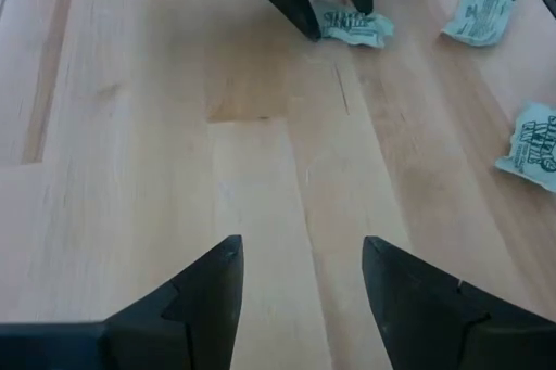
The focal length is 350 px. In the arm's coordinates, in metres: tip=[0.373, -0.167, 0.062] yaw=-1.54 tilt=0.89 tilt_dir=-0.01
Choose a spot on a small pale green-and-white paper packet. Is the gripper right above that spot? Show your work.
Small pale green-and-white paper packet: pixel (538, 160)
Going straight down, the gripper lands at: (290, 292)
Offset right in the image: about 0.123 m
Offset up in the image: about 0.061 m
Image right, in the arm's axes = (cos(yaw), sin(yaw)) = (cos(-1.54), sin(-1.54)) = (0.031, -1.000)
Image up, in the arm's axes = (-sin(yaw), cos(yaw)) = (1.000, 0.031)
Move = offset right * image right + offset up * image up = 0.123 * (0.031, -1.000) + 0.061 * (1.000, 0.031) = (0.065, -0.121) m
Goal = tip + move = (0.373, -0.167) + (0.065, -0.121) = (0.438, -0.288) m
Length of the move = sqrt(0.065^2 + (-0.121)^2) = 0.137 m
Lined up (within 0.02 m)? 0.137 >= 0.02, so no
